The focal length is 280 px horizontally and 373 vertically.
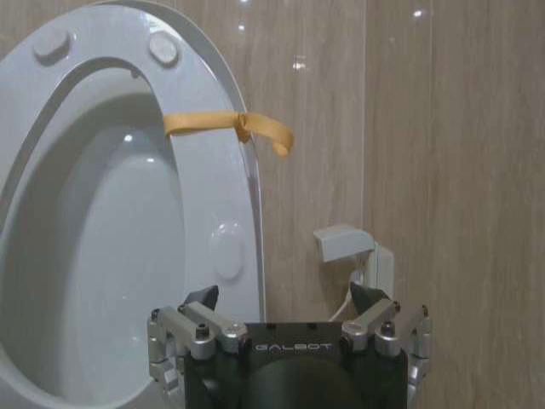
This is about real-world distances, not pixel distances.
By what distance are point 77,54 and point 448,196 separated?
0.504 m

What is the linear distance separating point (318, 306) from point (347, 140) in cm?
26.3

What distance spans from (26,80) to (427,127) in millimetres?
543

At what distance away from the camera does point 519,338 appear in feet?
0.950

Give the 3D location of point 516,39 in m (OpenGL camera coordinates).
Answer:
(0.260, 0.136, -0.291)

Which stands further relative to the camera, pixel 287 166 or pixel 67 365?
pixel 287 166

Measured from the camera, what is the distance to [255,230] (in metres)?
0.302

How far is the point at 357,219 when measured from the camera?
56.8cm

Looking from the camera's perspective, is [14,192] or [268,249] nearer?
[14,192]

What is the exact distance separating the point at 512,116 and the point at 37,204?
0.542 m

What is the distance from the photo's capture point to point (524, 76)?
283mm

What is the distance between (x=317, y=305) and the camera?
544mm

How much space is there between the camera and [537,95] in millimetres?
270

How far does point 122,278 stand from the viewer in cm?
36.0

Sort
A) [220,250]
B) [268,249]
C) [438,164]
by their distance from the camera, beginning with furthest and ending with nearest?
[268,249] → [438,164] → [220,250]

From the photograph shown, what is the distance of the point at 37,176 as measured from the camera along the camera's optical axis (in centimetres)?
31.3

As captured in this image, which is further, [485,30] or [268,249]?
[268,249]

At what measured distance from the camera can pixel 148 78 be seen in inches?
12.76

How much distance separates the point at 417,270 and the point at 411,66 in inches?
10.37

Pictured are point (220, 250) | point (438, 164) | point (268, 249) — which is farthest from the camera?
point (268, 249)

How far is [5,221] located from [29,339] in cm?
10.2

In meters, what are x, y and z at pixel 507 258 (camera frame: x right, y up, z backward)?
(0.261, -0.042, -0.302)

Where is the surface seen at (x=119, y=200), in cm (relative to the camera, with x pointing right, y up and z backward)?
(-20.9, 0.8, -36.8)
